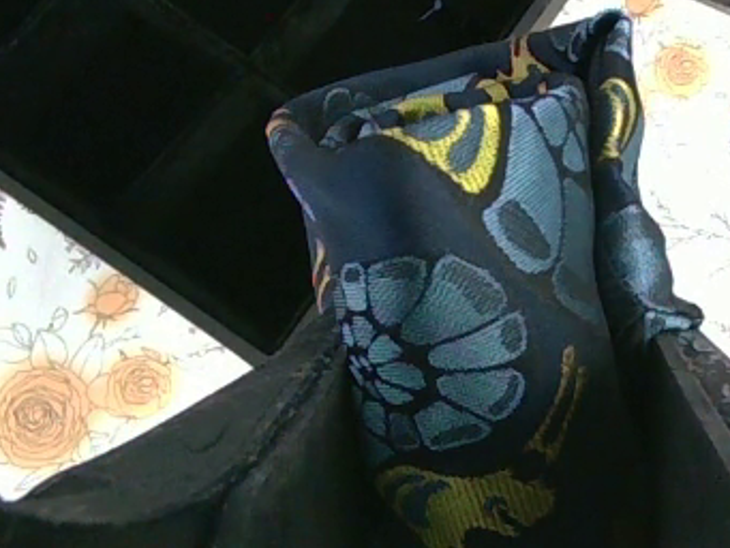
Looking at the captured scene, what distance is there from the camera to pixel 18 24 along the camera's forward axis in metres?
0.37

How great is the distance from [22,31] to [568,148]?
303 mm

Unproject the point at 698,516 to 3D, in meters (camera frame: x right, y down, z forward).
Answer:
(0.036, 0.026, 0.096)

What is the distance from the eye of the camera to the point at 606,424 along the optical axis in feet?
0.39

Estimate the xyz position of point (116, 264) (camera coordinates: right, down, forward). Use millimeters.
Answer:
(-85, -4, 343)

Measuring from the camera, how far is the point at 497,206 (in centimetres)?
11.1

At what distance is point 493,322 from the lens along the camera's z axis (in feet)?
0.36

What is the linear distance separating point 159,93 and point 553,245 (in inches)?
10.90

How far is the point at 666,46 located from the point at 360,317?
0.35m

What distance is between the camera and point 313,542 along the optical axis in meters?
0.10

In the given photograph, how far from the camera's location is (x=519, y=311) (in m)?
0.11

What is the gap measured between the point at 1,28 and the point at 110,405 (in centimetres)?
15.8

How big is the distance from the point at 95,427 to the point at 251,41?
0.572 feet

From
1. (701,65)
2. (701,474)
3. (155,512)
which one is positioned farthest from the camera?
(701,65)

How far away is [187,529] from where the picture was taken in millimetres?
67

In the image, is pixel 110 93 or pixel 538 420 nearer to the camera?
pixel 538 420

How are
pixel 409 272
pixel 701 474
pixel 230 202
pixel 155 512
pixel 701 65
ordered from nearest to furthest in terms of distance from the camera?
1. pixel 155 512
2. pixel 701 474
3. pixel 409 272
4. pixel 230 202
5. pixel 701 65

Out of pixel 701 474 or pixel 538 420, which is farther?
pixel 538 420

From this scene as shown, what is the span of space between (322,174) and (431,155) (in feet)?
0.04

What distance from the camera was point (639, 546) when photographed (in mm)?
121

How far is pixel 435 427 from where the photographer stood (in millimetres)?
115

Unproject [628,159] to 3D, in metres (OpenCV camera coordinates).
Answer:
(0.037, -0.016, 0.125)
